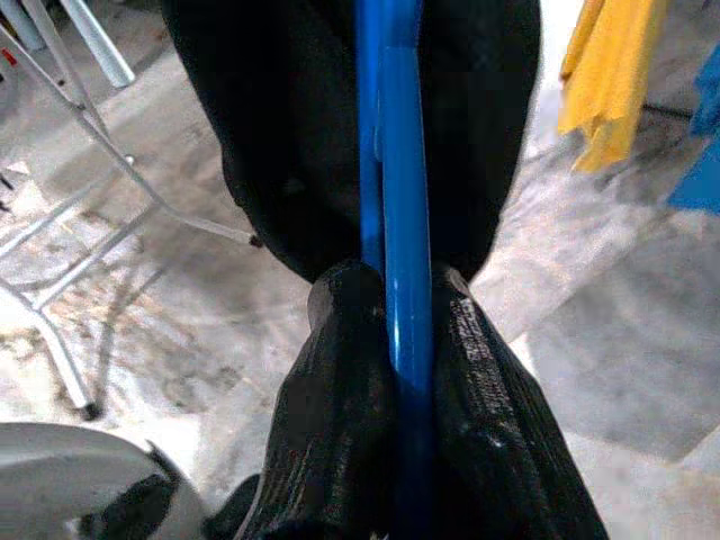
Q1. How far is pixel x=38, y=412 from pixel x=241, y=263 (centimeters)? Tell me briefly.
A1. Pixel x=38, y=412 and pixel x=241, y=263 are 50.5 cm apart.

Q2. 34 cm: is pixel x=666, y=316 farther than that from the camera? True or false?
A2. True.

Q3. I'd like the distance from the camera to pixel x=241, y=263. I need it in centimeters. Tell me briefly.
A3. Pixel x=241, y=263 appears at a camera distance of 103.1 cm.

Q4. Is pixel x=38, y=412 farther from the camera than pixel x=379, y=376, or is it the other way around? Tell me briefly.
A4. Measured from the camera, the farther of pixel x=38, y=412 and pixel x=379, y=376 is pixel x=38, y=412.

